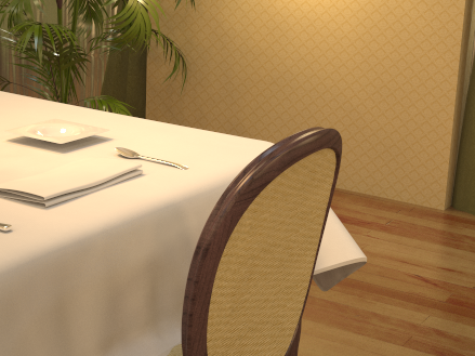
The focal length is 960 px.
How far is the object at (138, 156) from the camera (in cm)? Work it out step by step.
Opposite edges: (116, 150), (187, 168)
True size ~ 15.3 cm
Apparent size = sqrt((187 - 116)**2 + (168 - 150)**2) = 73 px
Distance from the camera = focal length * true size / apparent size = 960 * 15.3 / 73 = 201.2 cm
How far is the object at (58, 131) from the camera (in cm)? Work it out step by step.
Opposite edges: (12, 136), (105, 130)
True size ~ 20.5 cm
Apparent size = sqrt((105 - 12)**2 + (136 - 130)**2) = 93 px
Distance from the camera = focal length * true size / apparent size = 960 * 20.5 / 93 = 211.6 cm
